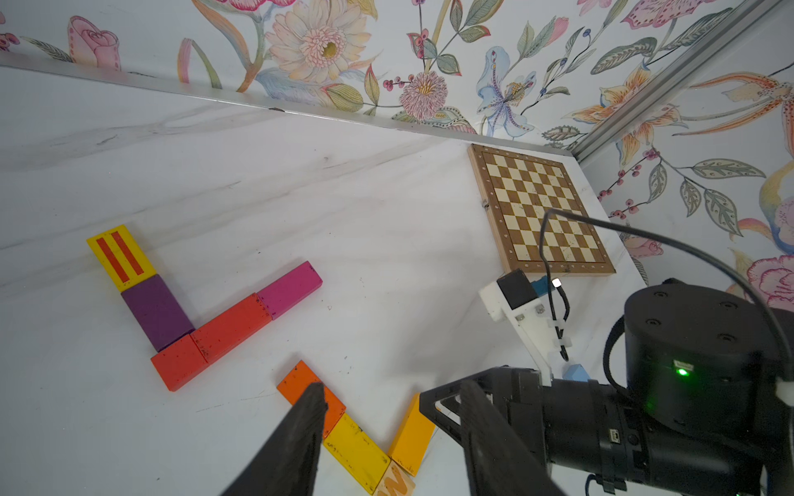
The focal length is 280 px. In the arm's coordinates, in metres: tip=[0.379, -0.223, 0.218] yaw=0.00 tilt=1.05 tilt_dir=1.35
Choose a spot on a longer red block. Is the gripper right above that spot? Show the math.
Longer red block: at (231, 328)
Where the gripper would land: (316, 411)
Gap right in the image ≈ -0.086 m
Gap up in the image ≈ 0.061 m
Image right, in the arm's axes = (cos(yaw), sin(yaw)) = (cos(0.00), sin(0.00)) = (1.000, 0.000)
Image up, in the arm's axes = (-sin(yaw), cos(yaw)) = (0.000, 1.000)
Move = gap right × image right + gap up × image up = -0.086 × (1.000, 0.000) + 0.061 × (0.000, 1.000) = (-0.086, 0.061) m
Target = tip + move = (0.379, -0.223) + (-0.086, 0.061) = (0.293, -0.162) m
Length of the move = √((-0.086)² + 0.061²) = 0.105 m
Lined up (within 0.02 m)? 0.105 ≥ 0.02, so no
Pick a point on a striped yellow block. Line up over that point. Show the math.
Striped yellow block: at (121, 256)
Where the gripper would land: (316, 411)
Gap right in the image ≈ -0.188 m
Gap up in the image ≈ 0.111 m
Image right, in the arm's axes = (cos(yaw), sin(yaw)) = (cos(0.00), sin(0.00)) = (1.000, 0.000)
Image up, in the arm's axes = (-sin(yaw), cos(yaw)) = (0.000, 1.000)
Move = gap right × image right + gap up × image up = -0.188 × (1.000, 0.000) + 0.111 × (0.000, 1.000) = (-0.188, 0.111) m
Target = tip + move = (0.379, -0.223) + (-0.188, 0.111) = (0.191, -0.112) m
Length of the move = √((-0.188)² + 0.111²) = 0.218 m
Already lined up (within 0.02 m)? 0.218 ≥ 0.02, so no
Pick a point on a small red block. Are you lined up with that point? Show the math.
Small red block: at (178, 363)
Where the gripper would land: (316, 411)
Gap right in the image ≈ -0.118 m
Gap up in the image ≈ 0.031 m
Image right, in the arm's axes = (cos(yaw), sin(yaw)) = (cos(0.00), sin(0.00)) = (1.000, 0.000)
Image up, in the arm's axes = (-sin(yaw), cos(yaw)) = (0.000, 1.000)
Move = gap right × image right + gap up × image up = -0.118 × (1.000, 0.000) + 0.031 × (0.000, 1.000) = (-0.118, 0.031) m
Target = tip + move = (0.379, -0.223) + (-0.118, 0.031) = (0.261, -0.192) m
Length of the move = √((-0.118)² + 0.031²) = 0.122 m
Lined up (within 0.02 m)? 0.122 ≥ 0.02, so no
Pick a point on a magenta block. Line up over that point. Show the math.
Magenta block: at (289, 289)
Where the gripper would land: (316, 411)
Gap right in the image ≈ -0.043 m
Gap up in the image ≈ 0.101 m
Image right, in the arm's axes = (cos(yaw), sin(yaw)) = (cos(0.00), sin(0.00)) = (1.000, 0.000)
Image up, in the arm's axes = (-sin(yaw), cos(yaw)) = (0.000, 1.000)
Move = gap right × image right + gap up × image up = -0.043 × (1.000, 0.000) + 0.101 × (0.000, 1.000) = (-0.043, 0.101) m
Target = tip + move = (0.379, -0.223) + (-0.043, 0.101) = (0.336, -0.122) m
Length of the move = √((-0.043)² + 0.101²) = 0.110 m
Already lined up (within 0.02 m)? 0.110 ≥ 0.02, so no
